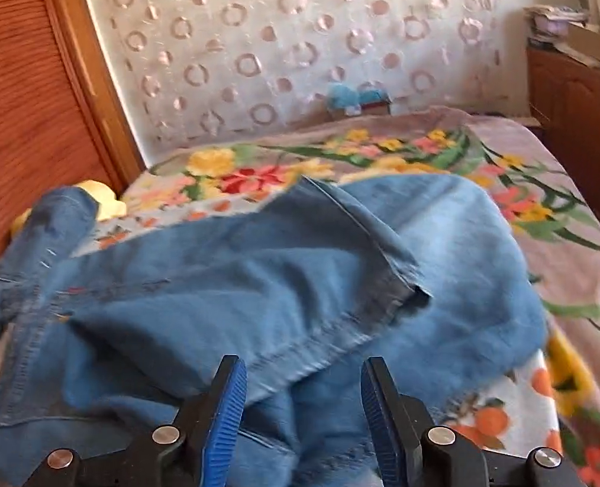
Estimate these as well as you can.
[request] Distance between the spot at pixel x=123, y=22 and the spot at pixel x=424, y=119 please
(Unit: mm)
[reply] 1803 mm.
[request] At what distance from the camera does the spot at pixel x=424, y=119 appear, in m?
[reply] 1.21 m.
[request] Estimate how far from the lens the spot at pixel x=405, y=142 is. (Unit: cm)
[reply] 110 cm.
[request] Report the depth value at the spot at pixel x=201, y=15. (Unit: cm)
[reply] 169 cm.
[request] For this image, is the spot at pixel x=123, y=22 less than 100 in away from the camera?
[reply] Yep.
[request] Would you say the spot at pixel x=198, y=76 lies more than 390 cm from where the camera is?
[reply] Nope.
